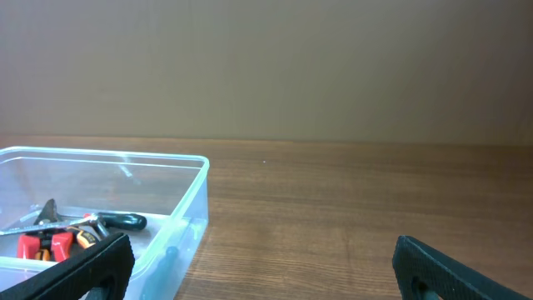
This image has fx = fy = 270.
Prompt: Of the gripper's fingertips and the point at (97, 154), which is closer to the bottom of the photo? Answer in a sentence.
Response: The gripper's fingertips are nearer the bottom of the photo than the point at (97, 154).

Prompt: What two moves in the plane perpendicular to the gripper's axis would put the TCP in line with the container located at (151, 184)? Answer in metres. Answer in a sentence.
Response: The gripper should go 0.154m left and 0.123m down.

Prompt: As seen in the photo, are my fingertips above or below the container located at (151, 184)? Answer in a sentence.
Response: The fingertips appear below the container located at (151, 184) in the photo.

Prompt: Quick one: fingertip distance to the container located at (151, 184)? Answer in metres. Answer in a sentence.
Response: The container is 0.309m away.

